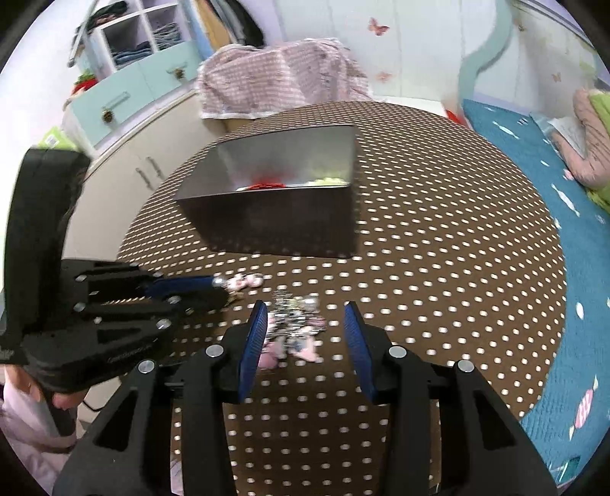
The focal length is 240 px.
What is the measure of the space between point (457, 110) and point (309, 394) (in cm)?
164.7

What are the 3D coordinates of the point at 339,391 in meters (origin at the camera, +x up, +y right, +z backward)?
(-0.086, 0.021, -0.122)

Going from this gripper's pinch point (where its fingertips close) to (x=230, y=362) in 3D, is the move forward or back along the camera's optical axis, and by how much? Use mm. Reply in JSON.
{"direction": "back", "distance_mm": 57}

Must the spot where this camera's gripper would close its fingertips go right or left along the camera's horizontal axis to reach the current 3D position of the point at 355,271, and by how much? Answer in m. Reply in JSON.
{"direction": "right", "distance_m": 0.037}

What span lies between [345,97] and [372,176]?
1.132m

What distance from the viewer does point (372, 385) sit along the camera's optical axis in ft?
0.207

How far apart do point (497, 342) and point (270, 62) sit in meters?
1.021

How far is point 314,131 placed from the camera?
193 mm

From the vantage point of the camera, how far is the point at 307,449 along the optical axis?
102 mm

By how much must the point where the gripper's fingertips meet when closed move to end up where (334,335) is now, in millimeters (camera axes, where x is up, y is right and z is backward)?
(-20, 18, -16)

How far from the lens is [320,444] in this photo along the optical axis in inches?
4.04

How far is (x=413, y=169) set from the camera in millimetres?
231

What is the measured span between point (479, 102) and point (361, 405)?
1645 millimetres

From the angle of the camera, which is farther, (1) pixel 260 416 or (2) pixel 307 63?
(2) pixel 307 63

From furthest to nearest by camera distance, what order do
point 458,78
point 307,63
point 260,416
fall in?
point 458,78 > point 307,63 > point 260,416

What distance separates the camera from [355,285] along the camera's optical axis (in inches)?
6.49

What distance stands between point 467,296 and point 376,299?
0.227 ft

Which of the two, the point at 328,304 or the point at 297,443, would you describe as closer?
the point at 297,443

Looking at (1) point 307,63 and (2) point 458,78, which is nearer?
(1) point 307,63

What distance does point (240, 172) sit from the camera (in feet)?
0.812

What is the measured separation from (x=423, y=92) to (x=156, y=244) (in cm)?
159.2

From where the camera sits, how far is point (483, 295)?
5.24 inches

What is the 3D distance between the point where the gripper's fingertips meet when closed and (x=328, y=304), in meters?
0.035

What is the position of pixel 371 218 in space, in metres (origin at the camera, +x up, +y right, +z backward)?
(0.027, 0.059, -0.201)

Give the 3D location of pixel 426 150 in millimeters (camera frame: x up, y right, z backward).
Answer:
(124, 154, -251)

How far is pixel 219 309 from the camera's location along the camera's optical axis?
17.6 cm

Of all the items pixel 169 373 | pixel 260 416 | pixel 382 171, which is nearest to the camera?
pixel 169 373
